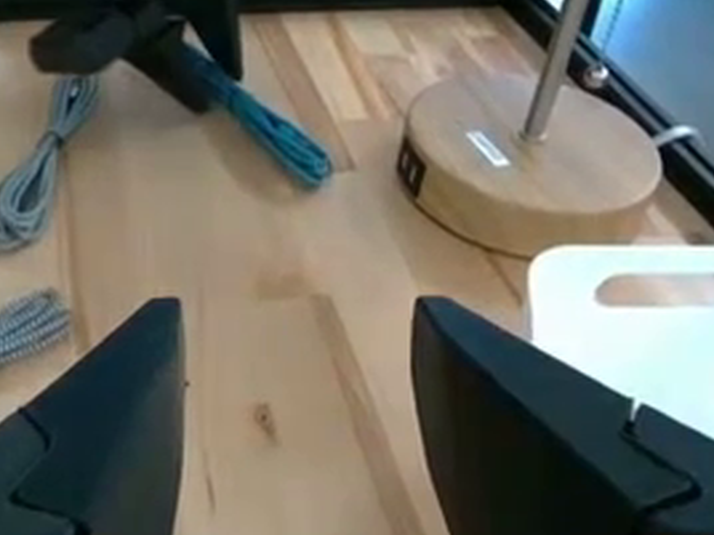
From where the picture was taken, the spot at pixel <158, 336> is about 9.1 cm away.
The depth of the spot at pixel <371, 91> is 57.0 cm.
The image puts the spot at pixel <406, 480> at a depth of 35.3 cm.
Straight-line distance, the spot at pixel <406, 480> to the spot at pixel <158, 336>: 27.5 cm.
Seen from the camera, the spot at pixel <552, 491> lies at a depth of 7.5 cm.
